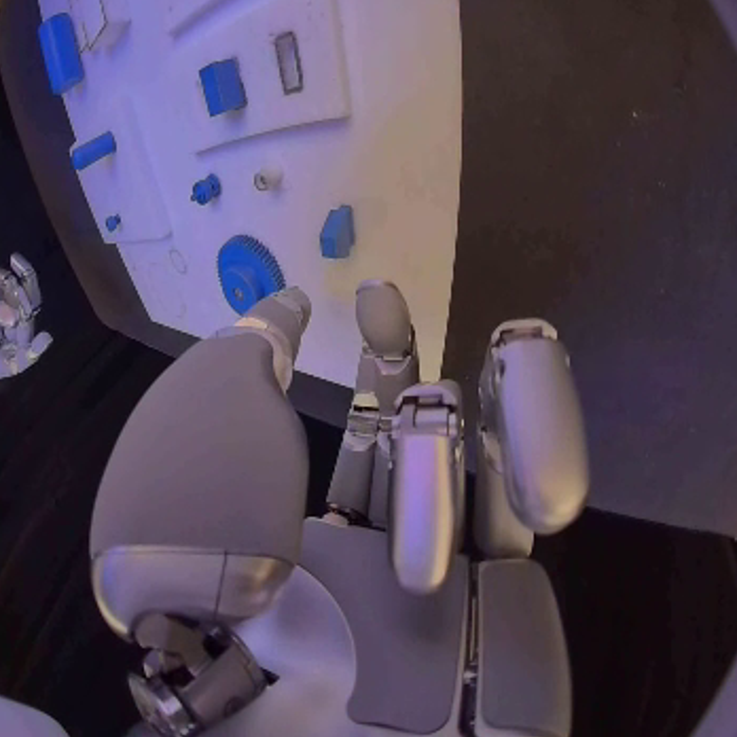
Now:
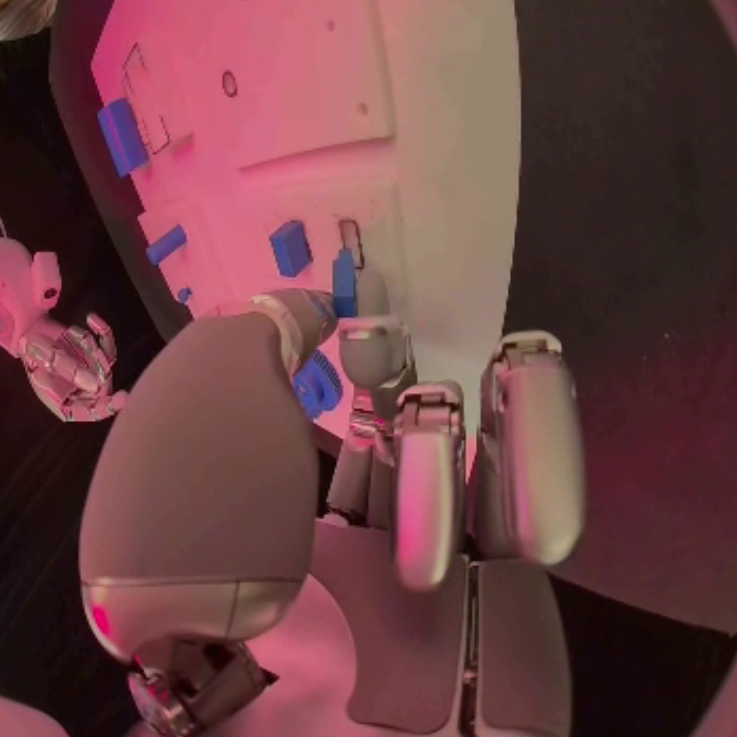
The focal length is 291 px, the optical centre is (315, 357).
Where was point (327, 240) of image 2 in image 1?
[262, 68]
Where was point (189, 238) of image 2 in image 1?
[118, 143]
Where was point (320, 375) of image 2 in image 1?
[258, 258]
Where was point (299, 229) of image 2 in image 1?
[233, 67]
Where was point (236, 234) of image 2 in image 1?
[166, 115]
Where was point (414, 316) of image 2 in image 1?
[362, 142]
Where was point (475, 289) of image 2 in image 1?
[428, 86]
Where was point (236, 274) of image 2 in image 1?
[166, 170]
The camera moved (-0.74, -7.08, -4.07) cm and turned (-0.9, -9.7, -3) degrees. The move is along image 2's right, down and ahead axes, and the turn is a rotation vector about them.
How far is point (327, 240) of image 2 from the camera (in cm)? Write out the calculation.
Same point in image 1: (262, 68)
Lens distortion: too large to triangulate
Estimated depth ~ 16.6 cm
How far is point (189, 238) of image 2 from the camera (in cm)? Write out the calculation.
Same point in image 1: (118, 143)
Lens distortion: too large to triangulate
Estimated depth ~ 26.5 cm
